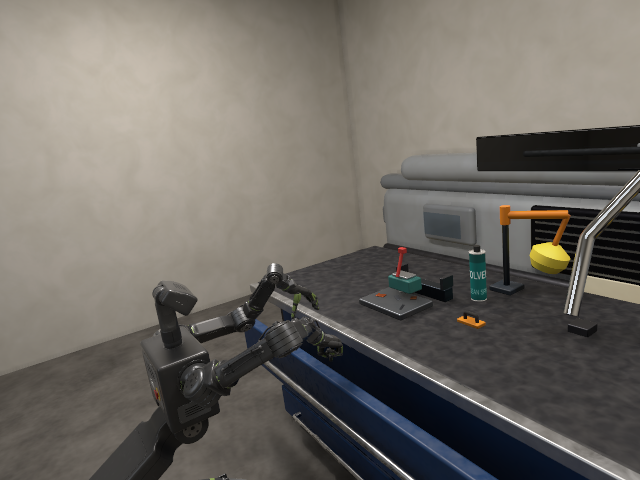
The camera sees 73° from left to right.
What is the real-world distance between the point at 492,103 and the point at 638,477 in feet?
10.98

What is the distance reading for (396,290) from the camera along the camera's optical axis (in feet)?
6.80

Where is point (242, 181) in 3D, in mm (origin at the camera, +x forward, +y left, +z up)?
(4702, 838, 632)

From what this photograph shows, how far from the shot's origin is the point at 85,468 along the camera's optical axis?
246.7 centimetres

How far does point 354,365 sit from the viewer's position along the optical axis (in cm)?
204.9

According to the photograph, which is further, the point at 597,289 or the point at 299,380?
the point at 597,289

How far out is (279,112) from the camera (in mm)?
4833

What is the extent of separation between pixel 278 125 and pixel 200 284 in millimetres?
1937

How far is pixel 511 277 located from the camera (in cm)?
213.1

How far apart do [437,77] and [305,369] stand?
10.838 ft

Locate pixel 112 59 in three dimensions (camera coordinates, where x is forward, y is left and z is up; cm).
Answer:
(387.5, 184.8, 160.8)

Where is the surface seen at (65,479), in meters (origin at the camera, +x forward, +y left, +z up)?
(2.400, 1.404, -1.321)

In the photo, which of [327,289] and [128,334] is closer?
[327,289]

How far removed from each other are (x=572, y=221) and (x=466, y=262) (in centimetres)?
105.7

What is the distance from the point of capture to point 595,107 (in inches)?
120.84

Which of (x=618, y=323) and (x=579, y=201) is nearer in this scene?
(x=618, y=323)

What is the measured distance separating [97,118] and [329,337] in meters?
3.35

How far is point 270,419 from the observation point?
268.8 centimetres

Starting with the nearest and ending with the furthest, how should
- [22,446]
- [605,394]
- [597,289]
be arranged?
[605,394], [22,446], [597,289]

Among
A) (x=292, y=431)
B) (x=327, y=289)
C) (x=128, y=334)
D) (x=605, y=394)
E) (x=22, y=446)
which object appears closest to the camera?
(x=605, y=394)

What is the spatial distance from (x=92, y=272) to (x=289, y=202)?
7.088ft

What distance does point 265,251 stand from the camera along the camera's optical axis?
496.8cm

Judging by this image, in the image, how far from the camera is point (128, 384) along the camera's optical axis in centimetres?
331.9
